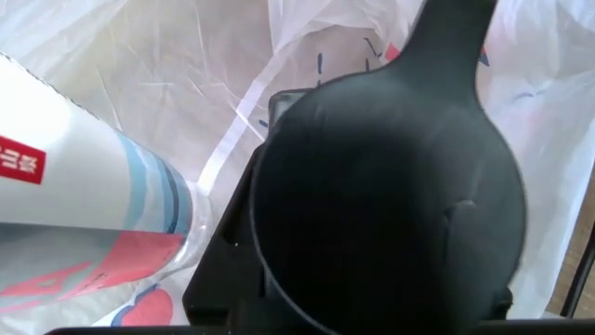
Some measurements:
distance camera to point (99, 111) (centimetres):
18.2
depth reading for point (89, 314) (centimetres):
15.8
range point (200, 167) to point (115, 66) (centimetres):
8.5
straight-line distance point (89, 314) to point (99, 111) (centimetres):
11.5
